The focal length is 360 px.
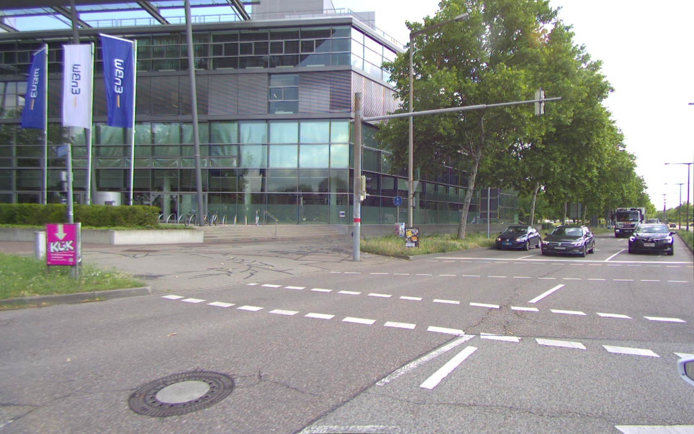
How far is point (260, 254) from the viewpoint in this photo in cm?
1360

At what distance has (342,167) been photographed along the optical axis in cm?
2967

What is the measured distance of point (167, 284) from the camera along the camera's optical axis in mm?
7769

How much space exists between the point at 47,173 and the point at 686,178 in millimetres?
83489

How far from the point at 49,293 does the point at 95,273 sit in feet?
3.17

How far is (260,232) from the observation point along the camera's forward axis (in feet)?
75.5

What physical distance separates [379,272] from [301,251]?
5.68 meters

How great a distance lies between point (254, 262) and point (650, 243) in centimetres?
2055

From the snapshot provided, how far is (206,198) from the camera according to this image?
32.2 metres

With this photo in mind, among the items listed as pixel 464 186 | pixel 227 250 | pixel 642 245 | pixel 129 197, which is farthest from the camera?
pixel 464 186

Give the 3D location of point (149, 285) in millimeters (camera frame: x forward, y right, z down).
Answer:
(7689, -4315, 1357)

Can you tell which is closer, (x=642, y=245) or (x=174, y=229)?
(x=174, y=229)

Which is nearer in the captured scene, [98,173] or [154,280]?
[154,280]

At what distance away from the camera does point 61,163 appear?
32.5 meters

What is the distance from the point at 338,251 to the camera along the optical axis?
15.7 metres

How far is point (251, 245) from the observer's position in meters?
17.1

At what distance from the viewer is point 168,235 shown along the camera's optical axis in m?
18.1

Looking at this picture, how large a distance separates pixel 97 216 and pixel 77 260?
10662 mm

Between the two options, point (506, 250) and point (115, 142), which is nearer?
point (506, 250)

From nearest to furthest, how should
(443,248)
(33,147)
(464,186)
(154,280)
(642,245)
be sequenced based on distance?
1. (154,280)
2. (443,248)
3. (642,245)
4. (33,147)
5. (464,186)

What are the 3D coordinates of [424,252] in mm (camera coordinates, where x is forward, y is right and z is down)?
(15986, 3368, 1417)

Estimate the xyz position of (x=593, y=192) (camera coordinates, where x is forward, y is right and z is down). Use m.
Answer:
(53.36, 36.55, -3.91)

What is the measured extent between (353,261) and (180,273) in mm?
5964
